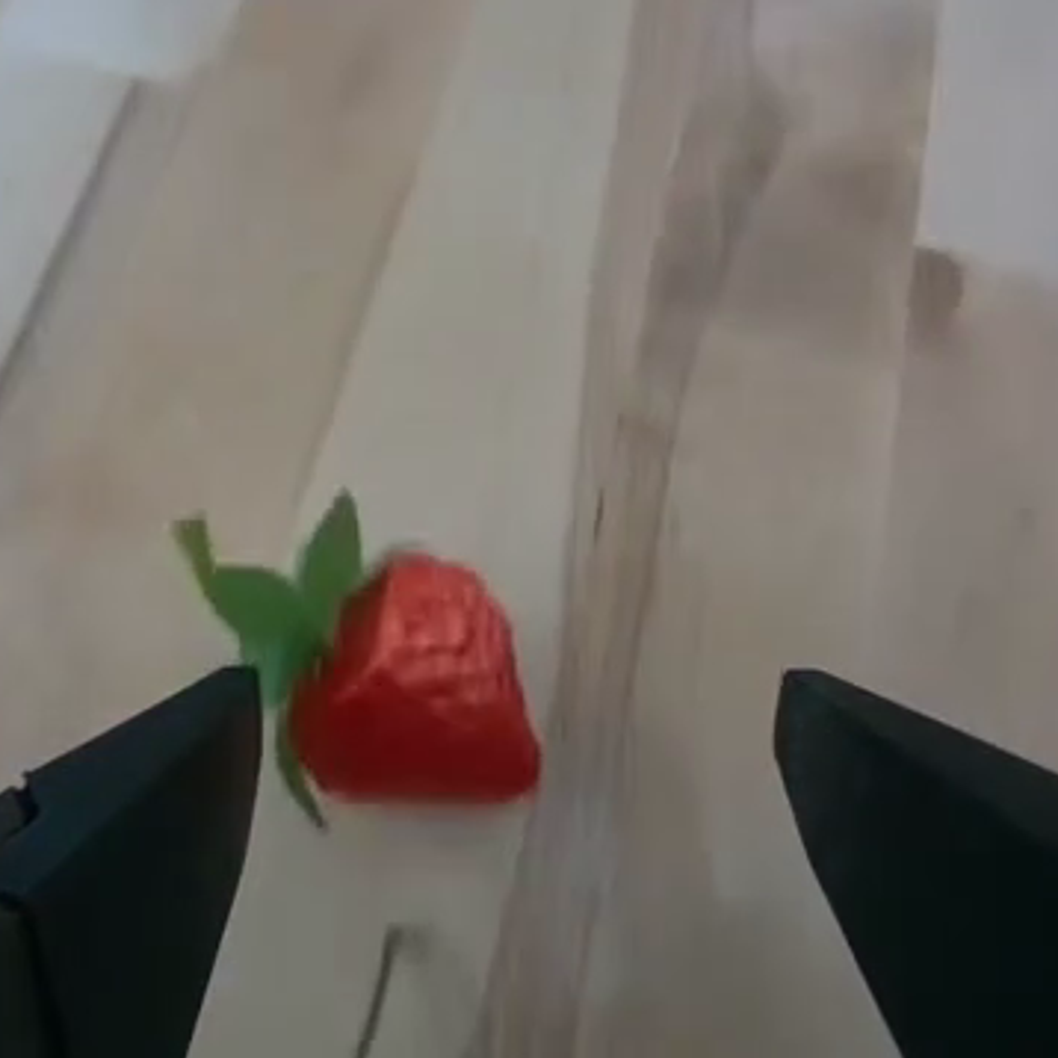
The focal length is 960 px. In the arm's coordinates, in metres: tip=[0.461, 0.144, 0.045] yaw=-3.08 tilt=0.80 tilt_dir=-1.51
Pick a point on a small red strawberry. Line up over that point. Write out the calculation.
Small red strawberry: at (415, 687)
Spot straight below the gripper: (518, 730)
Error right in the picture ≈ -0.013 m
Error up in the picture ≈ 0.004 m
Picture right, in the arm's axes = (cos(yaw), sin(yaw)) = (cos(-3.08), sin(-3.08)) = (-0.998, -0.062)
Picture up, in the arm's axes = (-sin(yaw), cos(yaw)) = (0.062, -0.998)
Move = error right · picture right + error up · picture up = -0.013 · (-0.998, -0.062) + 0.004 · (0.062, -0.998) = (0.013, -0.003) m
New position = tip + move = (0.461, 0.144) + (0.013, -0.003) = (0.474, 0.141) m
Distance to move = √(0.013² + (-0.003)²) = 0.013 m
Already lined up (within 0.02 m)? 0.013 < 0.02, so yes
